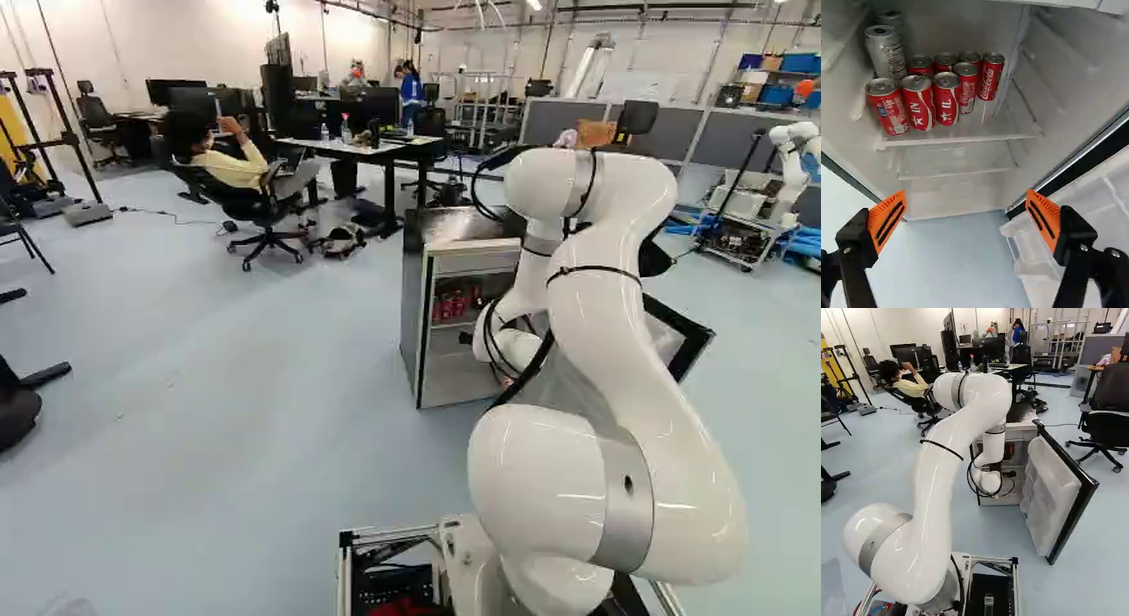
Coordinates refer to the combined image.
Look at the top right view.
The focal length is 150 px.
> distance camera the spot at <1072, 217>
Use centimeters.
12.4 cm
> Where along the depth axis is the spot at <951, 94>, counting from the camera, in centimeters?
30.4 cm
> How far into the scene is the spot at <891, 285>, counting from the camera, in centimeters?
45.9 cm
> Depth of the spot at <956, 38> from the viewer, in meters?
0.420 m
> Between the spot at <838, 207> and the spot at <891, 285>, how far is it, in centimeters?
37.2 cm
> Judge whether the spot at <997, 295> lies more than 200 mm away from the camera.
yes
